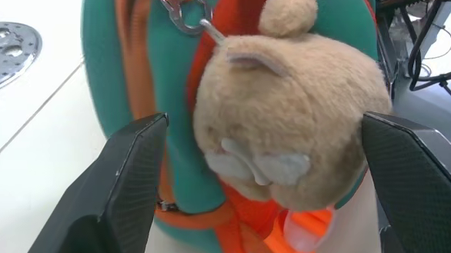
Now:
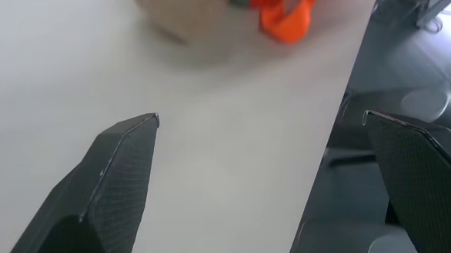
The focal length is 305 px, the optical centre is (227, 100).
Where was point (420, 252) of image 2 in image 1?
on the gripper
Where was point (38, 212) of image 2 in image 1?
on the gripper
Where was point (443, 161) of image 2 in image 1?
on the gripper
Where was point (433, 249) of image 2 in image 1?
on the gripper
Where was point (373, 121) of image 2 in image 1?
on the gripper
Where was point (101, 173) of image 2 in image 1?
on the gripper
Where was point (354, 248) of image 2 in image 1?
out of view
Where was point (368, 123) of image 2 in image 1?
on the gripper
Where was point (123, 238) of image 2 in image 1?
on the gripper
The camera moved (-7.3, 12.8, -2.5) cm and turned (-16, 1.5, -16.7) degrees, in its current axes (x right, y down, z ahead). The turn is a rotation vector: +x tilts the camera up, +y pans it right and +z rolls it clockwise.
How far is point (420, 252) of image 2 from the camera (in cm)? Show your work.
In image 1: it moves with the camera, so can't triangulate
Estimated depth ≈ 7.5 cm
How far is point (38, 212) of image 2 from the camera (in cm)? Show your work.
In image 1: it moves with the camera, so can't triangulate
Estimated depth ≈ 6.0 cm
